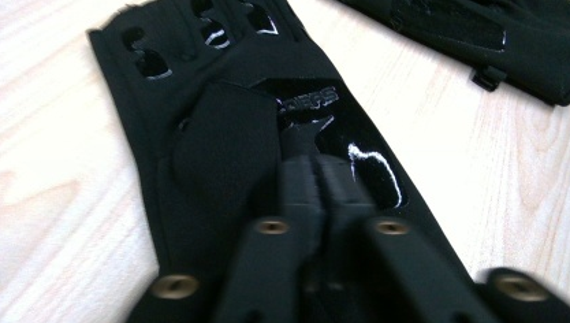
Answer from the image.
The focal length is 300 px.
Prompt: At what distance from the camera does the spot at (394, 237) appear?
Response: Approximately 0.066 meters

Prompt: Please compute the straight-line distance between the spot at (41, 166) and the spot at (420, 14).
Response: Approximately 0.201 meters

Prompt: For my depth test, please say which of the spot at (561, 171) and the spot at (97, 190) is the farther object.
Response: The spot at (561, 171)

Prompt: Estimate the depth separation of the spot at (405, 62) relative to the spot at (41, 166).
Response: Approximately 0.055 meters

Prompt: Depth estimate for the spot at (420, 14), please.
Response: Approximately 0.171 meters

Prompt: How far away from the viewer does the spot at (541, 185) sit?
Response: Approximately 0.147 meters

Prompt: Could you tell me how far apart the spot at (561, 171) and the spot at (97, 190) really are?
Response: Approximately 0.218 meters

